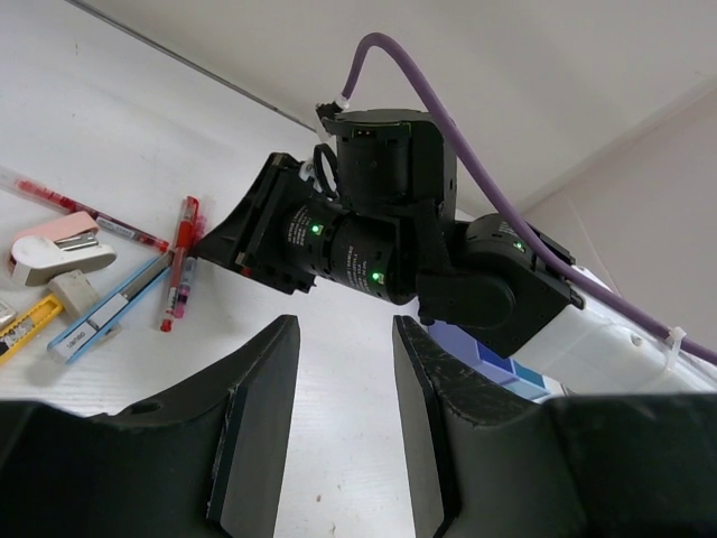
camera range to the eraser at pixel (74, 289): 11.8 inches.
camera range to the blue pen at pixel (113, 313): 11.9 inches.
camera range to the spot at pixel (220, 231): 14.4 inches.
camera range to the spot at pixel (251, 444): 3.4 inches.
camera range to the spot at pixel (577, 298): 9.5 inches.
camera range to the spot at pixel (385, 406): 18.5 inches.
